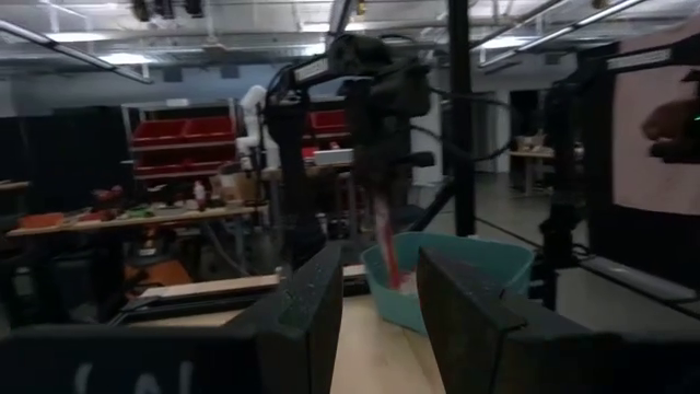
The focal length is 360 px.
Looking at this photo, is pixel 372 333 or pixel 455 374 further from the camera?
pixel 372 333

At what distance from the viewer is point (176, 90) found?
4681mm

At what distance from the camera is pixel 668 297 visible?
7.139ft

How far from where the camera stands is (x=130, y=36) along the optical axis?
4.141 meters

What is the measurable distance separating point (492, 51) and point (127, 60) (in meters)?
4.832

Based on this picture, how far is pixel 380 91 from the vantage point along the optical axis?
1.575 feet

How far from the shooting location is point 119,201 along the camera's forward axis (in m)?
2.896

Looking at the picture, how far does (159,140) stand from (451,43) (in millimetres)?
3545

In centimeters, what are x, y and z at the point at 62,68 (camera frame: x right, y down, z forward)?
(-367.6, -167.3, 444.8)

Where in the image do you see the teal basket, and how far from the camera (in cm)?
(490, 257), 63.0 cm

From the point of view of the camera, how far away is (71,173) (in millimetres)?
3727

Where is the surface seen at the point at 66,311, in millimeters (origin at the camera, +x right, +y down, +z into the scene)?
(-2026, 787, 2479)

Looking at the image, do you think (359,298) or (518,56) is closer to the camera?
(359,298)

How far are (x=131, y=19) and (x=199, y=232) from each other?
9.386 ft

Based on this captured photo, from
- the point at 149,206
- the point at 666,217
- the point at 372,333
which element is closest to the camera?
the point at 372,333

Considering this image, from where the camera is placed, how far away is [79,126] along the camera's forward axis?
3.828m

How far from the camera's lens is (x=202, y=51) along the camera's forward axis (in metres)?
4.469

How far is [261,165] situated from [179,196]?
3.418ft
